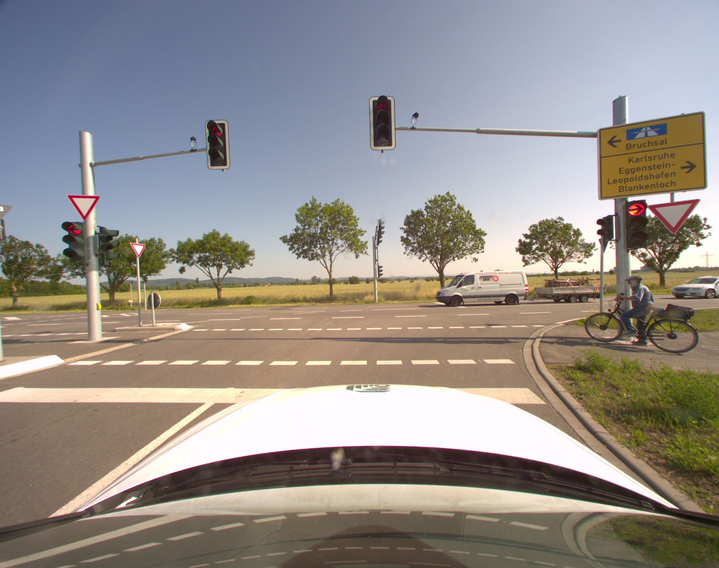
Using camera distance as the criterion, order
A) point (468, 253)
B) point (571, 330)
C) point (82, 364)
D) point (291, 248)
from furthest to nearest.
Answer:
1. point (291, 248)
2. point (468, 253)
3. point (571, 330)
4. point (82, 364)

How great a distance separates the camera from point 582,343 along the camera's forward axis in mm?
6461

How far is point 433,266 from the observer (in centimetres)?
3438

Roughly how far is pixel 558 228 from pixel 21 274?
70.3m

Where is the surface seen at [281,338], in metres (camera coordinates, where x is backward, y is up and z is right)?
(-7.79, -1.61, -2.41)

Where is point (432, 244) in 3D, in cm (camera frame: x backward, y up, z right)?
(-3248, 447, 820)

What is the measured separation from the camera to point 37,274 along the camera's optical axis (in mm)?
35334

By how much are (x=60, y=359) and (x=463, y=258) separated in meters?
37.8

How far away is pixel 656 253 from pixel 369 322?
44411mm

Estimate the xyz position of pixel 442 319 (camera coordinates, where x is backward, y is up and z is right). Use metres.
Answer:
(-11.14, -1.53, 3.21)

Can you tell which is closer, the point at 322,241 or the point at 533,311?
the point at 533,311

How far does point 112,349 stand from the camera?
6.75 metres

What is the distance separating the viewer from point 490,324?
31.1 ft

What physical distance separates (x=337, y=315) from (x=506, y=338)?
333 inches

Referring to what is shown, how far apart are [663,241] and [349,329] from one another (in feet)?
151

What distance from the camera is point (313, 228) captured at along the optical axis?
3139 cm

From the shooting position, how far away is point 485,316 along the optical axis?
39.1 feet

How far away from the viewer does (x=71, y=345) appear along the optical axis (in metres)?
7.39

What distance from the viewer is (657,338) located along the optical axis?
6127mm

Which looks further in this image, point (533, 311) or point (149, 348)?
point (533, 311)

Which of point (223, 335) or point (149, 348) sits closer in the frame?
point (149, 348)

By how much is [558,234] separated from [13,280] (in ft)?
231

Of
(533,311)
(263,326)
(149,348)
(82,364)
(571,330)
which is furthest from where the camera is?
(533,311)
